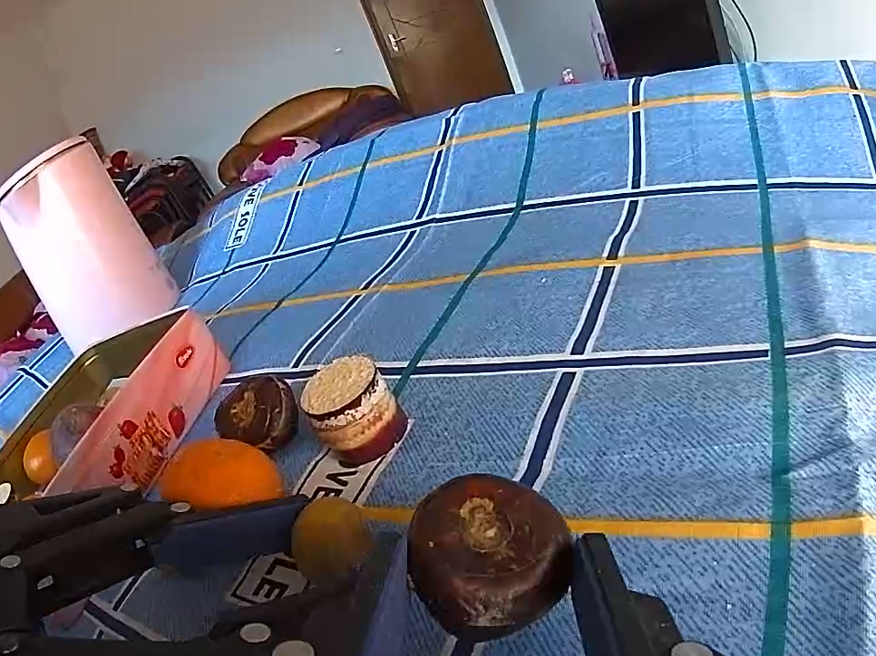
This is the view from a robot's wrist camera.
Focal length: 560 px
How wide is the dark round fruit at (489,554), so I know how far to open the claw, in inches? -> 1.4 in
